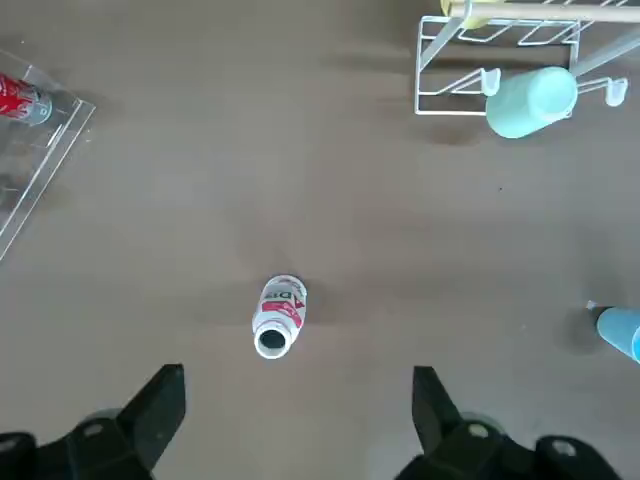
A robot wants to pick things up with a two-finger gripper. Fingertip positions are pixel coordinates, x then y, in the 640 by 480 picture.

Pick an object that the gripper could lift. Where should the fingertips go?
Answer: [[256, 358], [309, 321]]

